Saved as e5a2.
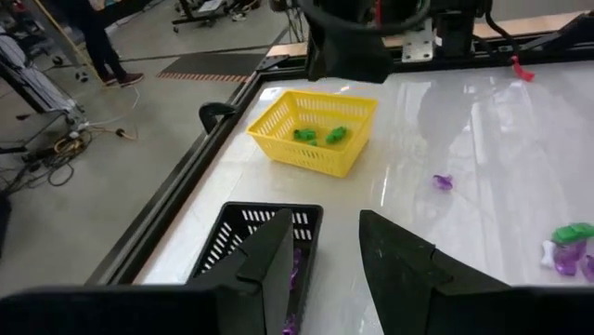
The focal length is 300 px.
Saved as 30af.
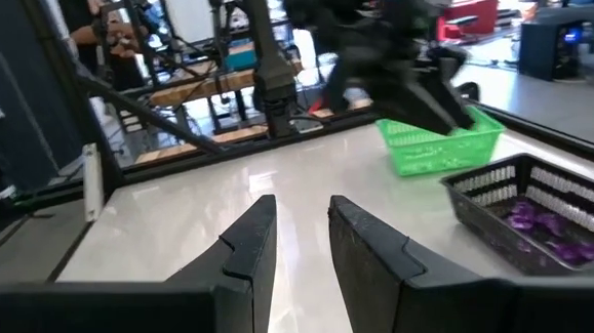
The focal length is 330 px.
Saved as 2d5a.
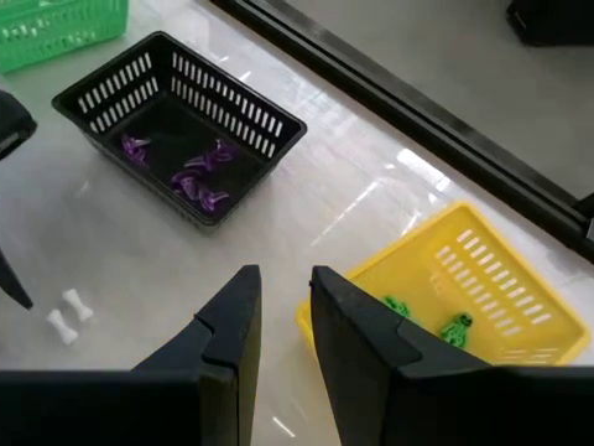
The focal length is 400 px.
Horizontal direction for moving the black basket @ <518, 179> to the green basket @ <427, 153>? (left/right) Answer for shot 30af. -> left
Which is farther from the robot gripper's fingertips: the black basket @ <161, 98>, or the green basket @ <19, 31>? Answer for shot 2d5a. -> green basket
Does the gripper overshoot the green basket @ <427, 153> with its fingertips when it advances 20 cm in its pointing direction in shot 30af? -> No.
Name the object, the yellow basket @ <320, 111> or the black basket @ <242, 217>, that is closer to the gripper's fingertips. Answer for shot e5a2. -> black basket
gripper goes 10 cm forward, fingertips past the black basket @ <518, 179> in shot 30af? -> No.
